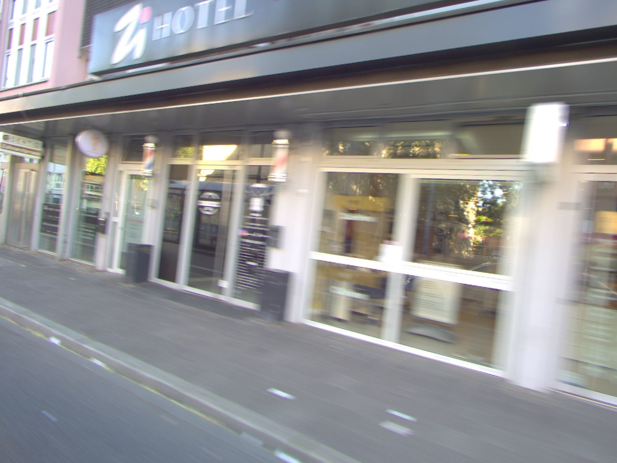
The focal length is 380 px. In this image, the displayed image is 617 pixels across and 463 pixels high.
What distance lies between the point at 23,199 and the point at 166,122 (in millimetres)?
6590

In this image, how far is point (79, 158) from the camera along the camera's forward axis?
9.62m

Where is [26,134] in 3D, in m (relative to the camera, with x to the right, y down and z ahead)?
(-7.22, -2.37, 10.37)

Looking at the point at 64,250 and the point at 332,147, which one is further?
the point at 64,250

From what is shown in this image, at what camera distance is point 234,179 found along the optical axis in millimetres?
6819

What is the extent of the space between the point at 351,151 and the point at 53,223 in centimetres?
812

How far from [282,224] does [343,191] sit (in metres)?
1.22

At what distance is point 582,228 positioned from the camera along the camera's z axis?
3.88 metres

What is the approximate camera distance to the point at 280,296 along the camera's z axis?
558 centimetres

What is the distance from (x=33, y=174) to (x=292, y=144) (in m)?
8.58

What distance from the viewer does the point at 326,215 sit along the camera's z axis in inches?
236

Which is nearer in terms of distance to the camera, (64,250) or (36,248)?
(64,250)

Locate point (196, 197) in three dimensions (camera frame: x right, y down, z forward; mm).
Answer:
(-2074, -599, 7276)

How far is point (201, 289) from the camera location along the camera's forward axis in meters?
7.97

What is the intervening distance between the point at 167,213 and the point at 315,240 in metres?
3.67

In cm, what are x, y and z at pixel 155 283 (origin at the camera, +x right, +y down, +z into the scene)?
(-299, 99, 772)

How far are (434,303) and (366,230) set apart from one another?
201 cm

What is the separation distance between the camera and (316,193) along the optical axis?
5.70m

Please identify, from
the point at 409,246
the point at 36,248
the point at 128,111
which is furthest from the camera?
the point at 36,248

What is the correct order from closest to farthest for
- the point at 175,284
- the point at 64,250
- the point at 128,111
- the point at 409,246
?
the point at 409,246 → the point at 128,111 → the point at 175,284 → the point at 64,250

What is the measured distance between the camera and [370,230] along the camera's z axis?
7444 millimetres

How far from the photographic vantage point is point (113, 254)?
877 cm

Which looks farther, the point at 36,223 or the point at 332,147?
the point at 36,223
